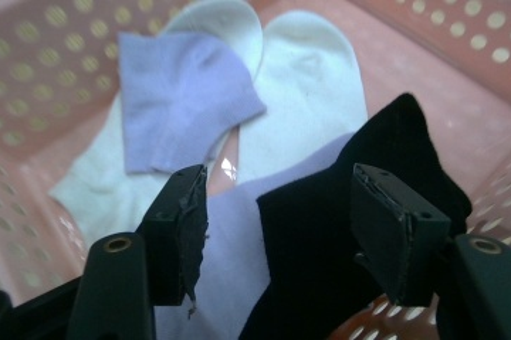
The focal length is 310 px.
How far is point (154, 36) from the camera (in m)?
0.190
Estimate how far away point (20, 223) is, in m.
0.152
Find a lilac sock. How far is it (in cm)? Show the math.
Pixel: (189, 95)
Edge pixels: (123, 104), (258, 100)
Size in the image = √((258 - 123)² + (104 - 100)²) = 135 px
True size ≈ 8.0 cm
Distance = focal length · true size / size in the image = 310 · 8.0 / 135 = 18.4 cm
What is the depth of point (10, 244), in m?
0.134
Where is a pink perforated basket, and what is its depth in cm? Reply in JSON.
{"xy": [459, 51], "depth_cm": 20.1}
